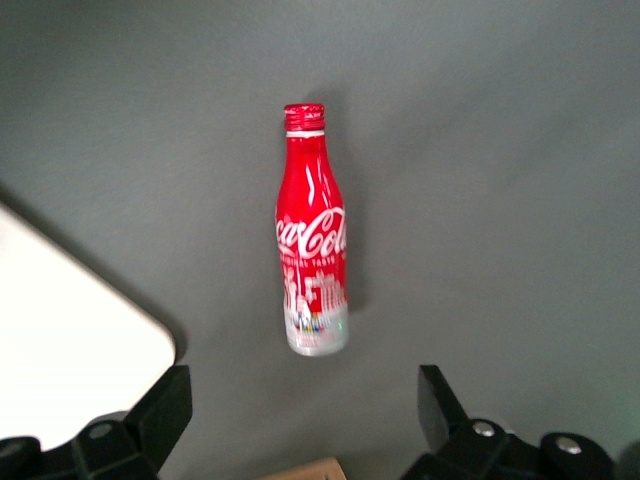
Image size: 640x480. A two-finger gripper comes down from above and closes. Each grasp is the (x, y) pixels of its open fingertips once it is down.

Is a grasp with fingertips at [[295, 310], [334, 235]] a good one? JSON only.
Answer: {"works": false, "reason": "too_narrow"}

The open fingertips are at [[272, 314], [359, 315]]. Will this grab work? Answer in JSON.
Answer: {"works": false, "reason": "off_balance"}

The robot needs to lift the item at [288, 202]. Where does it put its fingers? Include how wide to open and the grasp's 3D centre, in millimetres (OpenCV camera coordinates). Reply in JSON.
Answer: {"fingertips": [[263, 235], [358, 229]], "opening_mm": 70, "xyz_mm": [-10, -6, 285]}

